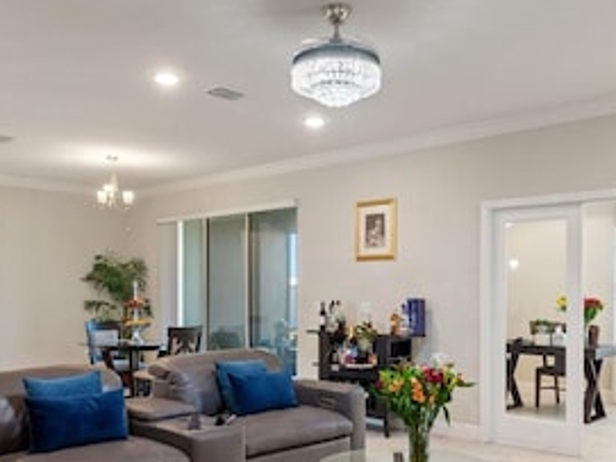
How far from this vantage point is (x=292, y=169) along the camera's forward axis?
23.2 feet

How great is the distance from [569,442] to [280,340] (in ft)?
11.1

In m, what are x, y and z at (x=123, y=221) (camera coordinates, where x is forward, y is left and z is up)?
(9.03, 2.57, 0.09)

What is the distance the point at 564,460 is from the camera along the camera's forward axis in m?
4.81

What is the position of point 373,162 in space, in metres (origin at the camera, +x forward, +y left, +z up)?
(6.35, -0.64, 0.63)

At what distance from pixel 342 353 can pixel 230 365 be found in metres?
1.84

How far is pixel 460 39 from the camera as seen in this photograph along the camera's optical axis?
374 centimetres

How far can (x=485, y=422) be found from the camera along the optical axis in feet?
17.7

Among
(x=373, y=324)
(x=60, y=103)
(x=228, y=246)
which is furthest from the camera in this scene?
(x=228, y=246)

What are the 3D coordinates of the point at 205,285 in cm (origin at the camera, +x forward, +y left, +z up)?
(821, 131, -73)

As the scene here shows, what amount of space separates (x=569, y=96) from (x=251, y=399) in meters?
3.13

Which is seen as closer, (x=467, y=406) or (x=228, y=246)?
(x=467, y=406)

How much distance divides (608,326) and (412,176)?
3.26 m

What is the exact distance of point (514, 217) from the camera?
543 cm

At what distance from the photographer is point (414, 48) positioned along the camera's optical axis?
152 inches

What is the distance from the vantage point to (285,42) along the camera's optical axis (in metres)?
3.75

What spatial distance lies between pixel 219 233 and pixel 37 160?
2233mm

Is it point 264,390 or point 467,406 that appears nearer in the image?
point 264,390

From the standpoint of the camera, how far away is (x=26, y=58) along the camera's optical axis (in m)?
4.02

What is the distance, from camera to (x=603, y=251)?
24.5ft

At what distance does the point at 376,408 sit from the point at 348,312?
3.37 feet

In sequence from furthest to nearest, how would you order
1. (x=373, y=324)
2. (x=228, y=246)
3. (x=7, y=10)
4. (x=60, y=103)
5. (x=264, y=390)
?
(x=228, y=246) → (x=373, y=324) → (x=60, y=103) → (x=264, y=390) → (x=7, y=10)
